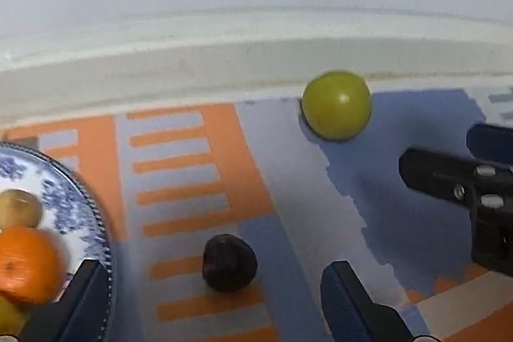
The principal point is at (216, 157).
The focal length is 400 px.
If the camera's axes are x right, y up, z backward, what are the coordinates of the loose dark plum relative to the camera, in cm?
(0.7, -4.6, -18.3)
